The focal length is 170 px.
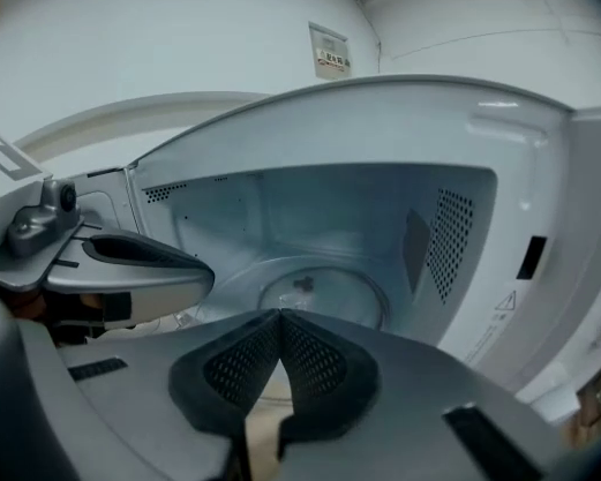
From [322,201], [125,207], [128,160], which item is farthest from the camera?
[128,160]

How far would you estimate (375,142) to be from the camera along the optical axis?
6.5 cm

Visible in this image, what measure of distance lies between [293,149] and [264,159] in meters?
0.018

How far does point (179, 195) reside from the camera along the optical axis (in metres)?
0.201

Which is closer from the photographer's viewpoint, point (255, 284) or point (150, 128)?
point (255, 284)

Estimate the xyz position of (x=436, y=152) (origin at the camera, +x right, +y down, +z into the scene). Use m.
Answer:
(0.056, -0.034, 0.056)

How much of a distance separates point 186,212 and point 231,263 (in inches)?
5.41

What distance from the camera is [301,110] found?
0.070m

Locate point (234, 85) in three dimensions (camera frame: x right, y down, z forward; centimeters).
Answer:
(-36.9, -90.1, 74.8)

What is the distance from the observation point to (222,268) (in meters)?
0.302

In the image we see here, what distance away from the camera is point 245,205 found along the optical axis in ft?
1.167

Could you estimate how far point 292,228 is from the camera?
0.399m

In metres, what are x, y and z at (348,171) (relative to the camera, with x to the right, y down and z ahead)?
(0.089, -0.123, 0.297)

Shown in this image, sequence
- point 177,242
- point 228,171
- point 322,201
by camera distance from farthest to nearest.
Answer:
point 322,201, point 177,242, point 228,171

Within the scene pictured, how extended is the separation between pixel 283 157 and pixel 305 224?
0.300 metres

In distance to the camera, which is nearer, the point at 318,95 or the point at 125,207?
the point at 318,95

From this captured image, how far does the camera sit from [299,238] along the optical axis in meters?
0.400

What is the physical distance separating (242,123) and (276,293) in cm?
23.8

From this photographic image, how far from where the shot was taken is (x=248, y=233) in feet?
1.235

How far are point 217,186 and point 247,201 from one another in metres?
0.092

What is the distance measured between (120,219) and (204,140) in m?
0.151

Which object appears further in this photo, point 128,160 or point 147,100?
point 128,160

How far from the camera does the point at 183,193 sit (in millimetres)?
208
